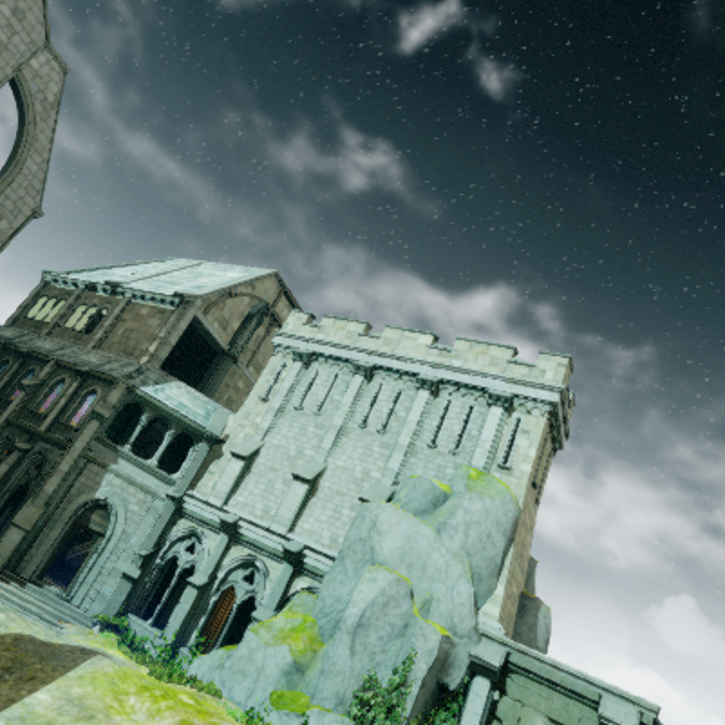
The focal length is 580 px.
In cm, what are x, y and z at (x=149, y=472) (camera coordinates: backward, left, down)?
(-2542, 956, 485)

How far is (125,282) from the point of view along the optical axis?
3227 centimetres

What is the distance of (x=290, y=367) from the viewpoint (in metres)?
28.3

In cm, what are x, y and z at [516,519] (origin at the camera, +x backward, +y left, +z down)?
(-2084, -517, 531)

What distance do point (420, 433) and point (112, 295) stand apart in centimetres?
1946

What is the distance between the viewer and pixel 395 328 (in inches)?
1086

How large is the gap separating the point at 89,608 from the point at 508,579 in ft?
53.1

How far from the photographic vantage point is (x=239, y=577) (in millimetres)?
23013

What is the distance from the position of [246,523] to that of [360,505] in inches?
190

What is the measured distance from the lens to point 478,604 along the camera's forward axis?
777 inches

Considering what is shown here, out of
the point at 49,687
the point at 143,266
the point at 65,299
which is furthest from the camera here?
the point at 143,266

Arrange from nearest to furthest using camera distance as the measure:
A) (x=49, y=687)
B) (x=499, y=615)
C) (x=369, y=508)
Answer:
(x=49, y=687) → (x=499, y=615) → (x=369, y=508)

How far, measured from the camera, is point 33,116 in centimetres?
2459

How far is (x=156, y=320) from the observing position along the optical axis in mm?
29381

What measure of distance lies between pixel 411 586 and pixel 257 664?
18.1 feet

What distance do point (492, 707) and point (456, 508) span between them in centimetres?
568

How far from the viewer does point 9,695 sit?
1291cm

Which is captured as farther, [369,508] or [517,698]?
[369,508]

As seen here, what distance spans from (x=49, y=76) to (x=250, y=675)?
86.3ft

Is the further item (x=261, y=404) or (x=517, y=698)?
(x=261, y=404)

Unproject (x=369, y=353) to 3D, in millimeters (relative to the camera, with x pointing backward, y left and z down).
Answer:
(-27086, -244, -500)

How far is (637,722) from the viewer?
16.5m
